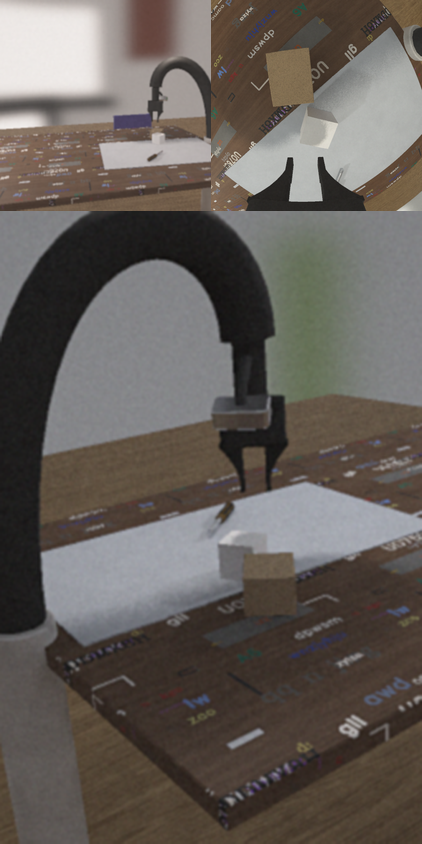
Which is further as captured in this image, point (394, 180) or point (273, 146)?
point (394, 180)

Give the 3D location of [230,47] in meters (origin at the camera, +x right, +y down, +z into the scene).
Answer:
(-0.173, -0.121, 0.196)

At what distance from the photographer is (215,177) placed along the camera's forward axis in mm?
291

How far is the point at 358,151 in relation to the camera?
0.287 metres

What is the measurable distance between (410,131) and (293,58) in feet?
1.183

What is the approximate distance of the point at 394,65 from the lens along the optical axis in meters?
0.235

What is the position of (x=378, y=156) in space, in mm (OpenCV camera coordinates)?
(173, 138, 301)

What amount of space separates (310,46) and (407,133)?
0.342 meters

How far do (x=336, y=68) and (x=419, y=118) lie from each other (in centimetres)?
29.1

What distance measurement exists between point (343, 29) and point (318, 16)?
54 millimetres

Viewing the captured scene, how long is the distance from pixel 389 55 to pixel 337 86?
5.58 inches

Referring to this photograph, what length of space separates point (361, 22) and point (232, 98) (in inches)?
12.34

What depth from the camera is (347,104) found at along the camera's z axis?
0.250m

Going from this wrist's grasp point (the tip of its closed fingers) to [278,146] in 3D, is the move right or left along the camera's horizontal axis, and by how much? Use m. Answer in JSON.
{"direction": "left", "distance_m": 0.072}

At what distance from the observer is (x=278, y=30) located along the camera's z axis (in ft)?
0.655

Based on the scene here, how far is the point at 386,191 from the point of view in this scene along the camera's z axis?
182.2cm

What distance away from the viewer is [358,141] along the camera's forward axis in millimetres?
278

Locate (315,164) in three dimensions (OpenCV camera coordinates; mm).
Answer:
(0, 147, 287)

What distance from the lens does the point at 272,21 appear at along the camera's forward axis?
192 millimetres

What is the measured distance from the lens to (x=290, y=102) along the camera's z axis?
18.7 cm

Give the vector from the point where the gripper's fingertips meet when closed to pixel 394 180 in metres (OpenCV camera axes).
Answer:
(0.320, 0.219, 0.222)

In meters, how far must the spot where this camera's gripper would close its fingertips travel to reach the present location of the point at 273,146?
0.154

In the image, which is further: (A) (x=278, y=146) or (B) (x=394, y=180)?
(B) (x=394, y=180)
